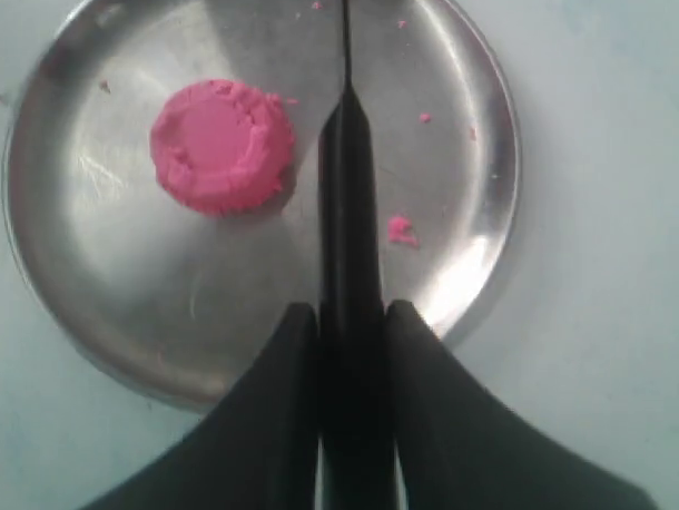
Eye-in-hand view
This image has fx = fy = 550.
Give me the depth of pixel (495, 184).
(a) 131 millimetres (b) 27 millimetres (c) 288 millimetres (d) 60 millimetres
(c) 288 millimetres
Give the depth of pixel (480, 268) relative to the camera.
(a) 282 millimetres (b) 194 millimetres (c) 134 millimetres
(a) 282 millimetres
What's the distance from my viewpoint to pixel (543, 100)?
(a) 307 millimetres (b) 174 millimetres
(a) 307 millimetres
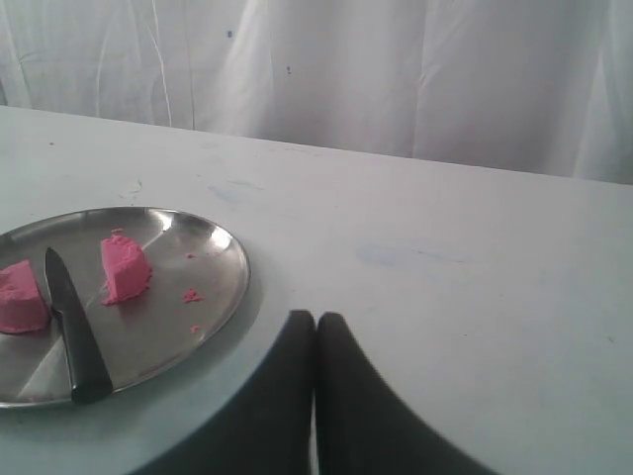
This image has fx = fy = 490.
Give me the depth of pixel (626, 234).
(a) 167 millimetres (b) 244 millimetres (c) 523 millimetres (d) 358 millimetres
(c) 523 millimetres
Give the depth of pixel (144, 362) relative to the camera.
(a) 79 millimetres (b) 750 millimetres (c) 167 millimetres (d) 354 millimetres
(d) 354 millimetres
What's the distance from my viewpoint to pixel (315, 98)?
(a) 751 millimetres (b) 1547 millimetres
(a) 751 millimetres
